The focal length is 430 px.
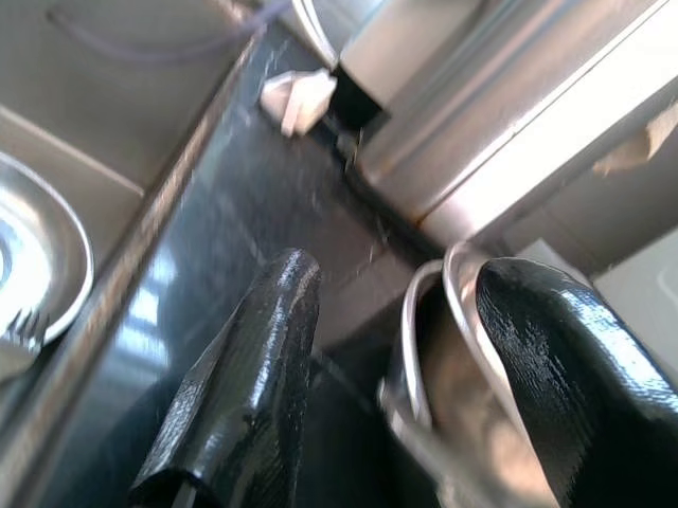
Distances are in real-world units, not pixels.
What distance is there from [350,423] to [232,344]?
8.7 centimetres

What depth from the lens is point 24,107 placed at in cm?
41.7

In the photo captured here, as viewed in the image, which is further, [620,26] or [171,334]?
[620,26]

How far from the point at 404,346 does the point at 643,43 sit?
0.706 feet

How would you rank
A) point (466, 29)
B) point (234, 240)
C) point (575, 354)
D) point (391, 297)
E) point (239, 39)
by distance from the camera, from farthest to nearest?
point (239, 39) → point (466, 29) → point (391, 297) → point (234, 240) → point (575, 354)

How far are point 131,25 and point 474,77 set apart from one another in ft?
1.021

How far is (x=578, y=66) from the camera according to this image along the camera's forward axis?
0.229m

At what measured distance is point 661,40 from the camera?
0.702ft

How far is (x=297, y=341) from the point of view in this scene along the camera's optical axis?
70 millimetres

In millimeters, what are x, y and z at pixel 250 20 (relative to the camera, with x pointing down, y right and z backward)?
(-198, -74, -362)

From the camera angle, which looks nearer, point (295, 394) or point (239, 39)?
point (295, 394)

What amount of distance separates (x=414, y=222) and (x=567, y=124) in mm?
107

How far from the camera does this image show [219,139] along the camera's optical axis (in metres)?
0.204

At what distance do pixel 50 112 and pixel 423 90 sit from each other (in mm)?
379

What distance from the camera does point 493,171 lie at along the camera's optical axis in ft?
0.862

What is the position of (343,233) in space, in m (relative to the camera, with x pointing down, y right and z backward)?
(-0.008, 0.004, -0.227)

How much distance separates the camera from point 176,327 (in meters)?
0.118

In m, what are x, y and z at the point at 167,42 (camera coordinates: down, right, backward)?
(-0.188, -0.154, -0.383)

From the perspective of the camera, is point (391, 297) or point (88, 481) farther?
point (391, 297)

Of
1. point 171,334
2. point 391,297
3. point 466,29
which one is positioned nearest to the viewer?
point 171,334

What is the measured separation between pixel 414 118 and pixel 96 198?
0.336 meters

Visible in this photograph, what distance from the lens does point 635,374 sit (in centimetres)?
5.6

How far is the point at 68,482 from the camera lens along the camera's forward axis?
0.081 meters
